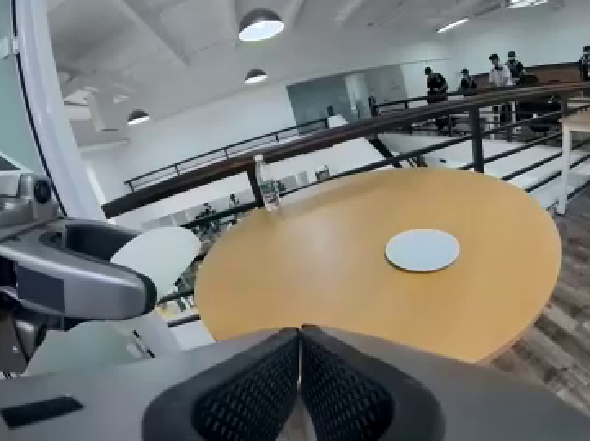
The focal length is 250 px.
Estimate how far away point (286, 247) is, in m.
0.696
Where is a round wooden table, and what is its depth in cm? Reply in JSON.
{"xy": [339, 257], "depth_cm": 58.0}
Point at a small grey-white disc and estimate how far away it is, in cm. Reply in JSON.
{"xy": [420, 250], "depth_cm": 50.0}
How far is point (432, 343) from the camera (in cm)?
30.7
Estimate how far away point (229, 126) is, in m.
6.303
